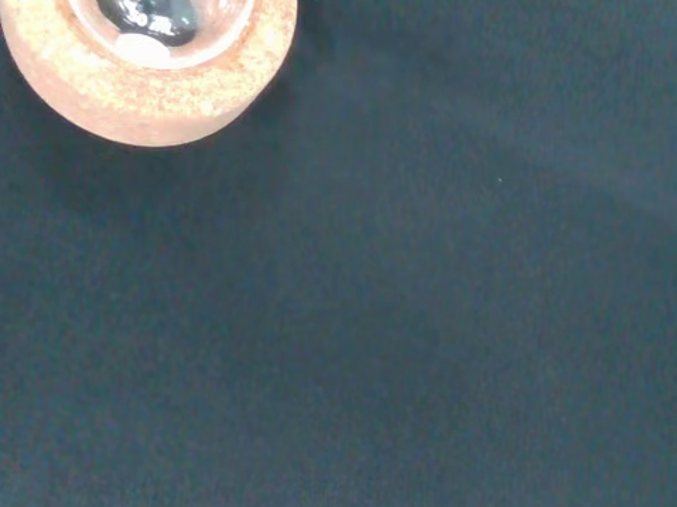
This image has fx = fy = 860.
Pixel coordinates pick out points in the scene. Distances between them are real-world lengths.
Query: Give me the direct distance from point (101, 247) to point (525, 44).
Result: 16.5 centimeters
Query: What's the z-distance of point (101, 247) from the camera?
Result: 25.4 centimeters
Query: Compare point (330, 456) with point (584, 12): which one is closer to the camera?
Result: point (330, 456)
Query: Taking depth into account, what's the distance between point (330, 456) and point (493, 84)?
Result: 14.2 centimeters
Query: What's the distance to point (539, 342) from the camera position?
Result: 30.1 centimeters
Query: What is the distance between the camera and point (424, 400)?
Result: 28.3 centimeters
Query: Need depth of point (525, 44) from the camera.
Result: 31.2 centimeters
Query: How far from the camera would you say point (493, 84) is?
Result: 30.6 centimeters
